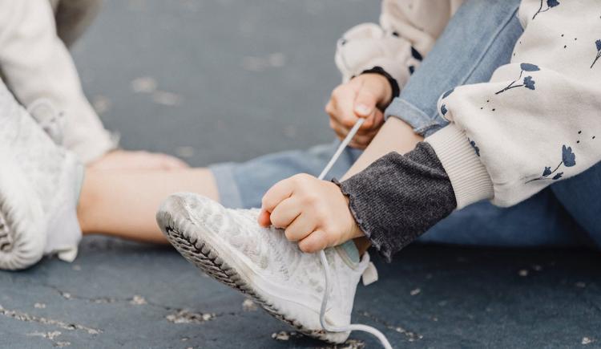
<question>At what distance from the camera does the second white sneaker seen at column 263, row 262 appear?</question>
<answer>approximately 102.8 centimeters</answer>
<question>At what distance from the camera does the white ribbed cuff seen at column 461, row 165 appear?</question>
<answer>approximately 102.9 centimeters</answer>
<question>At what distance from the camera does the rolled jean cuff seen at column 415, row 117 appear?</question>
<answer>approximately 109.2 centimeters</answer>
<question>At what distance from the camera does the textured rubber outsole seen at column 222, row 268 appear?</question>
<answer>approximately 100.1 centimeters</answer>
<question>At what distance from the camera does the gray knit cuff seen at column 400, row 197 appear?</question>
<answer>approximately 102.7 centimeters</answer>
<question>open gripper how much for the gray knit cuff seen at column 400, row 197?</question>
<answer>approximately 7.1 centimeters</answer>
